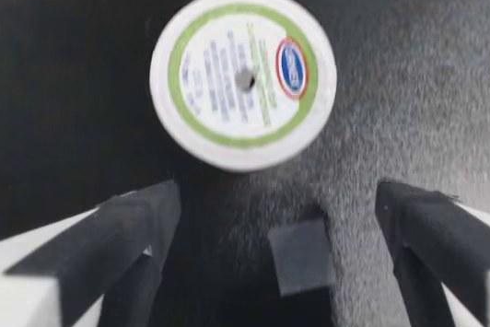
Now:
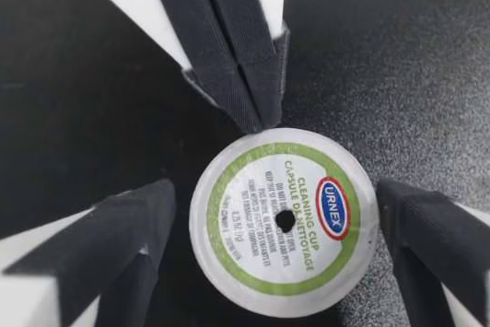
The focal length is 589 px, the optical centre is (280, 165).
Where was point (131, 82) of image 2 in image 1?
out of view
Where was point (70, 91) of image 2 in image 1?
out of view
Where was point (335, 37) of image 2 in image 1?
out of view
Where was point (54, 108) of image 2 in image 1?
out of view
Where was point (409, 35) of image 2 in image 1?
out of view
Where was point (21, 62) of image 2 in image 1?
out of view
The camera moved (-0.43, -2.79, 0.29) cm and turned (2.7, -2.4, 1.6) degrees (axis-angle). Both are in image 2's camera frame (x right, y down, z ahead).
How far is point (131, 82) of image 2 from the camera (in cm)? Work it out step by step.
Same point in image 1: out of view, so can't triangulate
Estimated depth ≈ 18.7 cm
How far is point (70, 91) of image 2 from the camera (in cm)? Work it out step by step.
Same point in image 1: out of view, so can't triangulate
Estimated depth ≈ 18.6 cm
